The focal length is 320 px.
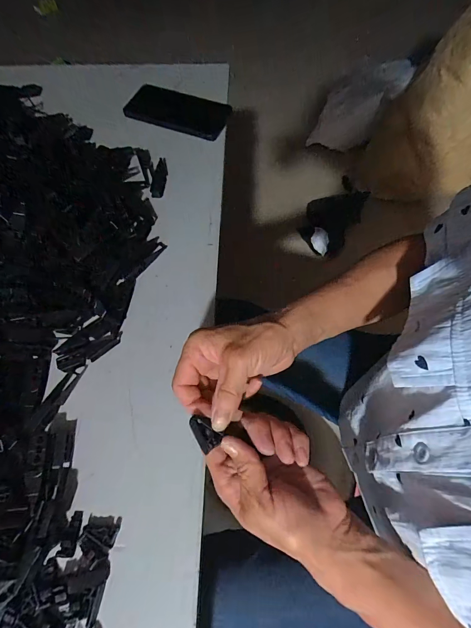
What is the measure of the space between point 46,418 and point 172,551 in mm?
173

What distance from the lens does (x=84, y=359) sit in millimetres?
345

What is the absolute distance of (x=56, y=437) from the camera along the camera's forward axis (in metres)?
0.31

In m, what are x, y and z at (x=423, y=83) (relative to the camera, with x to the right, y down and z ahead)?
(0.520, -0.639, 0.879)

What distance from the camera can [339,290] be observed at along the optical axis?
0.30 m

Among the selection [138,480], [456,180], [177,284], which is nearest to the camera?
[138,480]

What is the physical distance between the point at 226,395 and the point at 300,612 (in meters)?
0.27

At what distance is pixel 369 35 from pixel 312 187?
41.7cm

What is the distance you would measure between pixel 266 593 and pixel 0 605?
0.781 feet

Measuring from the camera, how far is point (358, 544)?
0.750ft

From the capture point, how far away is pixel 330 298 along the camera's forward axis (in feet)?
0.96

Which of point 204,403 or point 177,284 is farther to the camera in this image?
point 177,284

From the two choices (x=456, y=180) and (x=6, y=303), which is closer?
(x=6, y=303)

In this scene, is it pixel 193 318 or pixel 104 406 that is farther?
pixel 193 318

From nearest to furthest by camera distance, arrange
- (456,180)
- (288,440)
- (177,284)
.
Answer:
(288,440) < (177,284) < (456,180)

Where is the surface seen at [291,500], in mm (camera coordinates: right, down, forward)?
(40, 132, 226)

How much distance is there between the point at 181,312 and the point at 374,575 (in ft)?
0.94

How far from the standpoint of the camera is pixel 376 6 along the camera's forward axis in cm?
76.3

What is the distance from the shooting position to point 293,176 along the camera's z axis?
1100mm

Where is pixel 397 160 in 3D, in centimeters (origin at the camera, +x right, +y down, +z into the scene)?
(52.2, -49.6, 102.2)

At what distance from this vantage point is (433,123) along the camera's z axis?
3.140ft

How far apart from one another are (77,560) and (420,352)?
12.93 inches

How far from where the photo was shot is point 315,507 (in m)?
0.23
